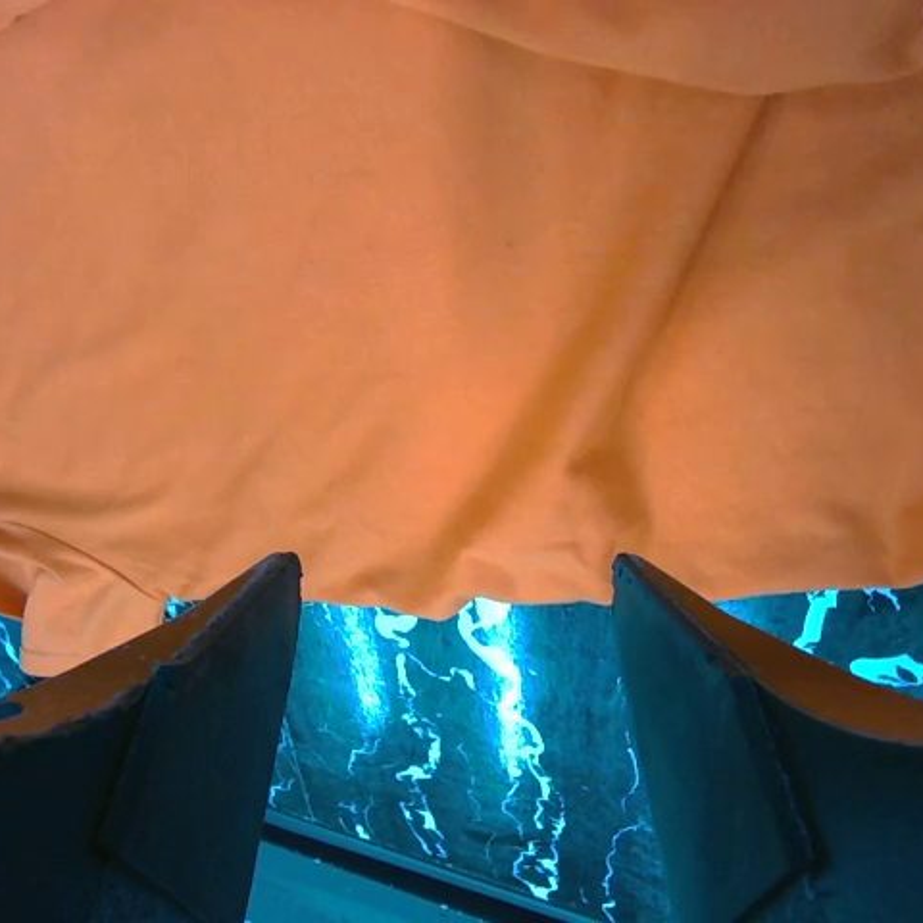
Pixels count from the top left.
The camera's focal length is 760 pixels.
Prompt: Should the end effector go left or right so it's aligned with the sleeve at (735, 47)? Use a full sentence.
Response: With the gripper as reference, the sleeve at (735, 47) sits to the right.

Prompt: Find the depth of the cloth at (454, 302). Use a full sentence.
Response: Seen from the camera, the cloth at (454, 302) lies at a depth of 22.6 centimetres.

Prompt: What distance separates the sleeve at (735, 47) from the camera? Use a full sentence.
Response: The sleeve at (735, 47) lies at roughly 15.4 centimetres from the camera.

